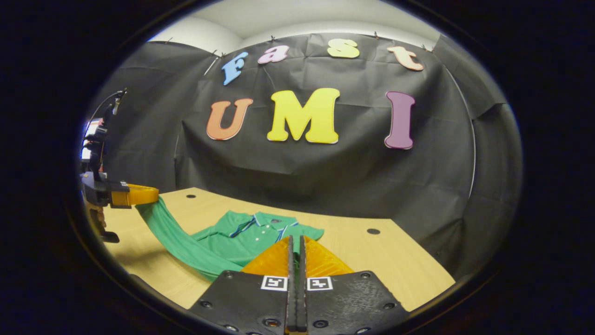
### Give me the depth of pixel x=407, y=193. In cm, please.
about 53.4 cm

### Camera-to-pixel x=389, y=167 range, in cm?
about 55.9 cm

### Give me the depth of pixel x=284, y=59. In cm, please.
about 66.6 cm

